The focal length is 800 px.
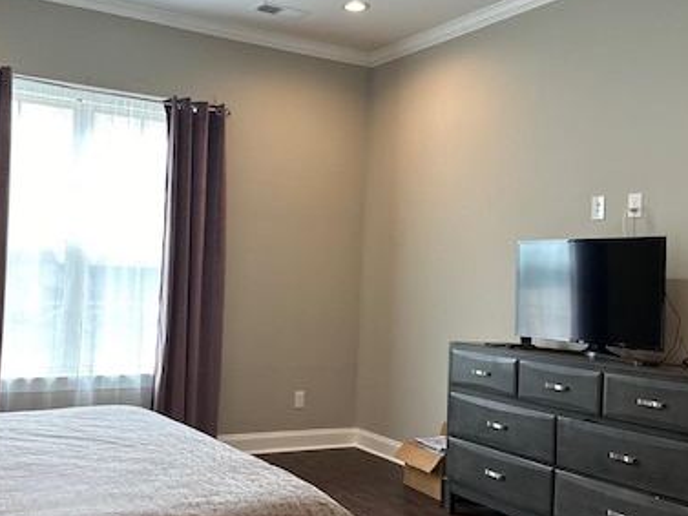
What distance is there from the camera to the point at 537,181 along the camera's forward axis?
4548mm

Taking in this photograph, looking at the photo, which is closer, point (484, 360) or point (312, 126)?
point (484, 360)

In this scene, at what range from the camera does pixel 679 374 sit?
324cm

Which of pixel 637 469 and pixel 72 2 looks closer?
pixel 637 469

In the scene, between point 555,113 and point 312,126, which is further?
point 312,126

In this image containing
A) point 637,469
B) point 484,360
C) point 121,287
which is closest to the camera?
point 637,469

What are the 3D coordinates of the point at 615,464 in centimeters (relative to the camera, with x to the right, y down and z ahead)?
(114, 86, 344)

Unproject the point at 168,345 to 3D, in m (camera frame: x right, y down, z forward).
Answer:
(-1.09, 0.55, 4.94)

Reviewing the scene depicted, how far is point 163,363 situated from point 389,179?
204 centimetres

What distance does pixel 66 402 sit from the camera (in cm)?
468

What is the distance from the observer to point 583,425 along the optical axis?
3.59 meters

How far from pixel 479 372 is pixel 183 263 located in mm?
1971

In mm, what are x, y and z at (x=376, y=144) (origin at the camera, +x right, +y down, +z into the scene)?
(235, -825, 5830)

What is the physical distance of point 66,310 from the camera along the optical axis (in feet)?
15.3

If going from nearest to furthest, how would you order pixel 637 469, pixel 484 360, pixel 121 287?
pixel 637 469 < pixel 484 360 < pixel 121 287

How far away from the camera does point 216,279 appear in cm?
514

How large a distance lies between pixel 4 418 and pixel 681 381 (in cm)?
262

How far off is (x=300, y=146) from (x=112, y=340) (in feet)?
6.13

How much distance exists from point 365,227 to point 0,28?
2781mm

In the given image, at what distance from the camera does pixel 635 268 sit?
3635mm

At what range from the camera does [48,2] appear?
15.3 ft

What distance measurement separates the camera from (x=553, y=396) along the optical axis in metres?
3.74

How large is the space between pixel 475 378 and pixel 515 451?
1.43 ft
